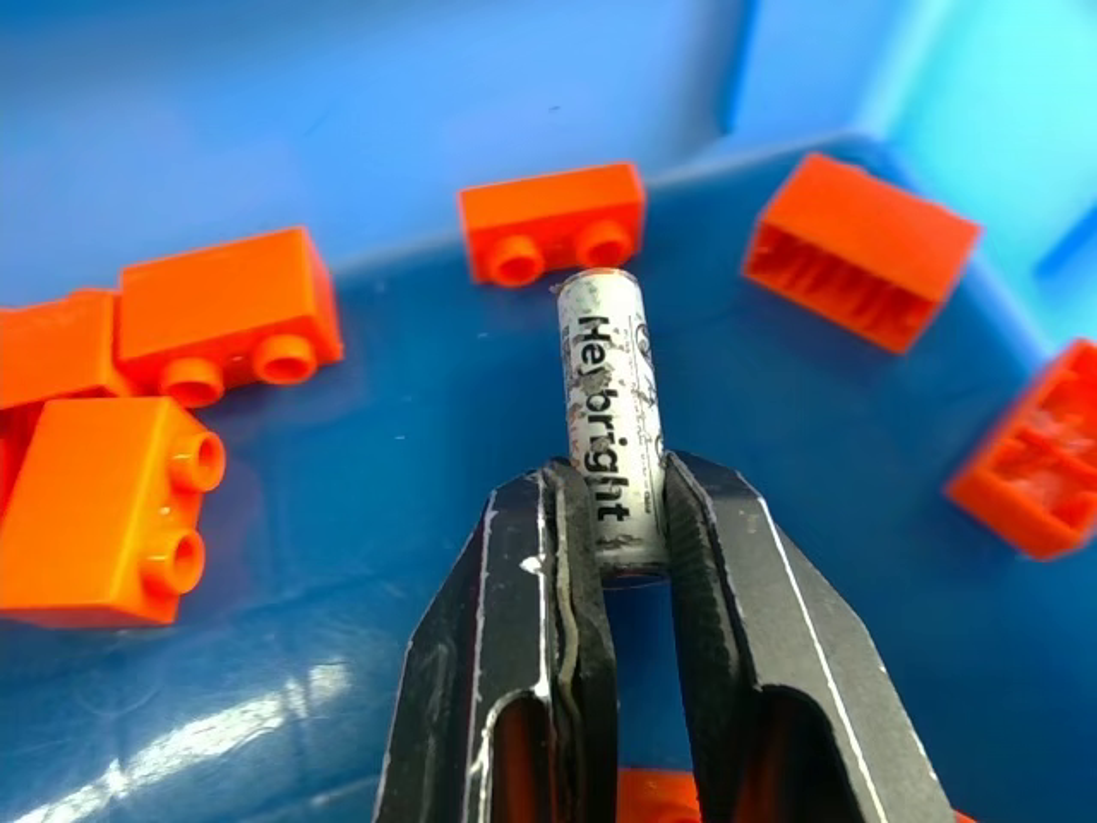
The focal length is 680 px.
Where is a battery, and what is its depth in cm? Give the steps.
Pixel: (611, 420)
Edges: (568, 425), (659, 418)
Apparent size = √((659 - 568)² + (425 - 418)²) = 91 px
Real size ≈ 1.3 cm
Depth = focal length · real size / apparent size = 680 · 1.3 / 91 = 9.7 cm
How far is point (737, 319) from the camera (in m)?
0.119
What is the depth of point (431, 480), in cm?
10.9
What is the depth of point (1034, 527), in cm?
9.0
